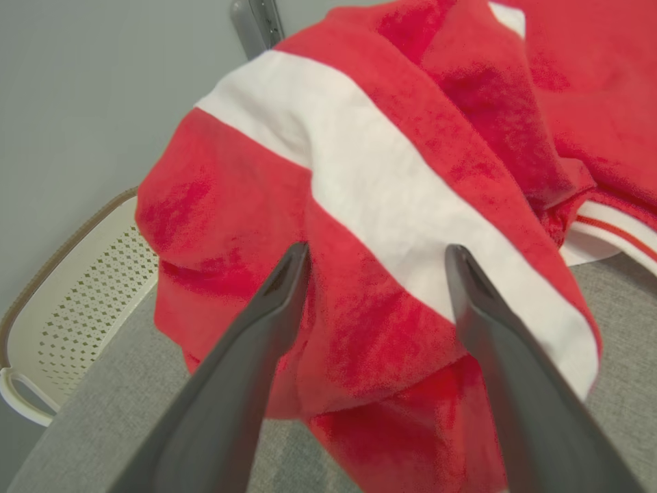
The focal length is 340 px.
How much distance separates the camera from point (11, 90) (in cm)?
36.6

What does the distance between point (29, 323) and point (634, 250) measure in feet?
1.815

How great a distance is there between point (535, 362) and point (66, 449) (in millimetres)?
223

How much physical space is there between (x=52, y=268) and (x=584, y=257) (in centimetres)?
51.4

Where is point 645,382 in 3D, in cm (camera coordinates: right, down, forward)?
(13.8, 6.0, 12.9)

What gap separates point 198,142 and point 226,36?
534 mm

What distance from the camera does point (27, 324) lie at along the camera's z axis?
1.323 ft

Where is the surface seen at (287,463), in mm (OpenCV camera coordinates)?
(-17, 93, 146)

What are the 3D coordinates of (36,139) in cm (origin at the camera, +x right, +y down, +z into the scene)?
(-33.3, -12.3, 40.3)

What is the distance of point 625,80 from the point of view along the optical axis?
15.3 cm

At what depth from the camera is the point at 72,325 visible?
44.7 cm

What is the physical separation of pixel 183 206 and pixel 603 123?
19.9 cm

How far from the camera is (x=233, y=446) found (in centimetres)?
6.3

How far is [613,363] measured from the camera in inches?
5.30

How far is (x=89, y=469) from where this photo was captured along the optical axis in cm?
17.0

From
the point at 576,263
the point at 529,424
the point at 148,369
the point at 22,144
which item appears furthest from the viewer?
the point at 22,144

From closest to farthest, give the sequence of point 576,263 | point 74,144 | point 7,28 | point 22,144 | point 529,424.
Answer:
1. point 529,424
2. point 576,263
3. point 7,28
4. point 22,144
5. point 74,144

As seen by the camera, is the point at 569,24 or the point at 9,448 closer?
the point at 569,24

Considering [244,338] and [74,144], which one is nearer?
[244,338]

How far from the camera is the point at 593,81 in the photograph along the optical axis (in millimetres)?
157

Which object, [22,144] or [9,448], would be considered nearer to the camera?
[22,144]

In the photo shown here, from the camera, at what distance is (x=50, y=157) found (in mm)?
422
